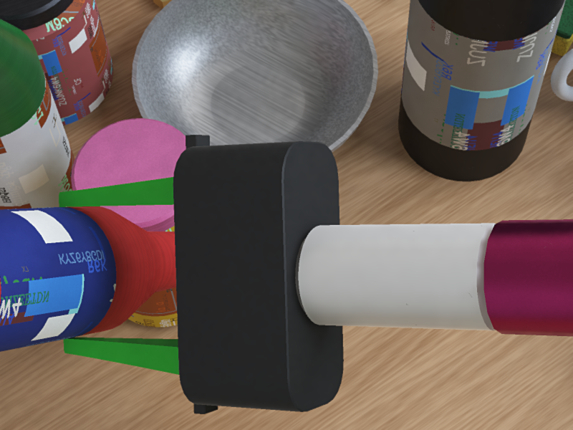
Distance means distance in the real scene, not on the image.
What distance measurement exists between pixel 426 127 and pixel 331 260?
31.5 centimetres

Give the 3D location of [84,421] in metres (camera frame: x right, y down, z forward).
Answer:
(-0.123, 0.125, 0.722)

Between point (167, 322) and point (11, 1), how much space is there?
0.717ft

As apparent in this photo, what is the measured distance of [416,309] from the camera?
44.5 cm

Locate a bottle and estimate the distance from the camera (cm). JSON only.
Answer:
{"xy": [76, 272], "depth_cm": 50.6}

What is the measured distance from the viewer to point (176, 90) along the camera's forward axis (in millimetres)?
822

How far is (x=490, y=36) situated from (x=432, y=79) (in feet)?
0.215

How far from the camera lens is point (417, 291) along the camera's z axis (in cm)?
44.2

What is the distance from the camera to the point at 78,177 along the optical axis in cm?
64.8

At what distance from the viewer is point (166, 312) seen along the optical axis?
725mm

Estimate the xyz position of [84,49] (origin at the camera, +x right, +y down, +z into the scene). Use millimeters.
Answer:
(-131, -108, 770)

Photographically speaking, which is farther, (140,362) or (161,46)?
(161,46)

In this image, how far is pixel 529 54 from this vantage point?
67.8 centimetres

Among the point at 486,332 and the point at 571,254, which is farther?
the point at 486,332

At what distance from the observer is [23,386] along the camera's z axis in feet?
2.409

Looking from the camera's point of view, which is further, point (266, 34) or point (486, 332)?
point (266, 34)

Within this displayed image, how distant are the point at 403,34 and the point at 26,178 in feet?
0.979

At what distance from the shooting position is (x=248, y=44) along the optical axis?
33.26 inches
